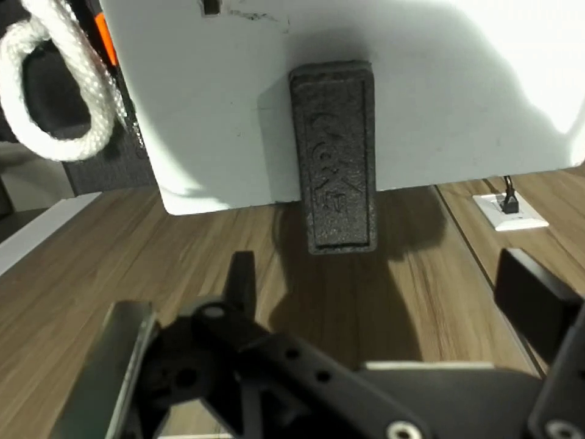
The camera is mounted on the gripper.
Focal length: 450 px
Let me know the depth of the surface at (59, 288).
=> 85.7 centimetres
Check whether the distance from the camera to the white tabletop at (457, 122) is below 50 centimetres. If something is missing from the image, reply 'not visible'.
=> Yep
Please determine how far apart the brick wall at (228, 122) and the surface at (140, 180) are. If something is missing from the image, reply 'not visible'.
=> not visible
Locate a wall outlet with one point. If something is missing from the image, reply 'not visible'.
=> (509, 210)
